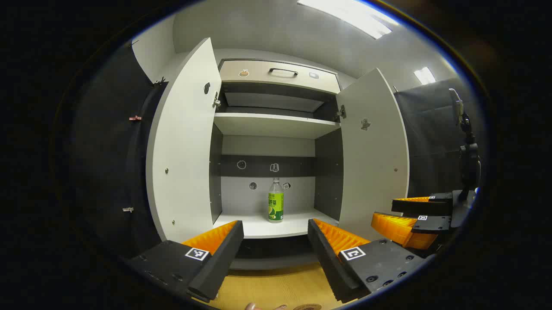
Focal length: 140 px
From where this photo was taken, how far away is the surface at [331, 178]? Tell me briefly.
571 millimetres, roughly.
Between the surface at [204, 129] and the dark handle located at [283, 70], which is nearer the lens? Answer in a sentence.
The surface at [204, 129] is nearer.
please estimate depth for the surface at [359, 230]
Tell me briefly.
About 332 millimetres.
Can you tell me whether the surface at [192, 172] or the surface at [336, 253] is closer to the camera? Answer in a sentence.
The surface at [336, 253] sits closer.
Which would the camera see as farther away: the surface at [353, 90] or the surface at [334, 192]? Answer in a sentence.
The surface at [334, 192] is the more distant one.
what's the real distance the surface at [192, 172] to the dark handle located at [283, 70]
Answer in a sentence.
They're about 536 millimetres apart.
